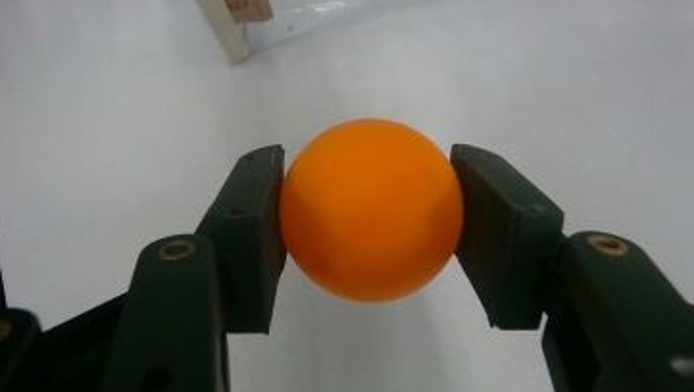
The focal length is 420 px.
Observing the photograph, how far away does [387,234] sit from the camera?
0.287ft

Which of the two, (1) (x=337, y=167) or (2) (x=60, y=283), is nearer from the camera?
(1) (x=337, y=167)

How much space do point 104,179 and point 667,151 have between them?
0.27 metres

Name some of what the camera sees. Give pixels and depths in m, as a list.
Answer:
- orange ball (370,210): 0.088 m

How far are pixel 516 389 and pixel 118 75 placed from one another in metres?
0.25

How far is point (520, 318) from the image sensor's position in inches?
3.26

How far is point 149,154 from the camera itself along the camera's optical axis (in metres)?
0.22

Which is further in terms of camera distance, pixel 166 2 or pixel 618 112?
pixel 166 2

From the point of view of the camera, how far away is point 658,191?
0.18m

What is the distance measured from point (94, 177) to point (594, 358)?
23.6cm

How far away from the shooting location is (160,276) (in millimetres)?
66

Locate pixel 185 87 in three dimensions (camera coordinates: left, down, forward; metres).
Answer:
(0.085, -0.057, 0.215)

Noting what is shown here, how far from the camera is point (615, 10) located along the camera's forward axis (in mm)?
186

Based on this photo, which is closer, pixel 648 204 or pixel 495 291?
pixel 495 291

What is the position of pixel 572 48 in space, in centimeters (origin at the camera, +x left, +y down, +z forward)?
(-10.1, -6.6, 18.8)

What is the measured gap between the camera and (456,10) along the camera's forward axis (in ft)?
0.65

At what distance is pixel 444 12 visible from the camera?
19.7 centimetres

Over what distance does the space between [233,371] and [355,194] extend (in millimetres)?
154
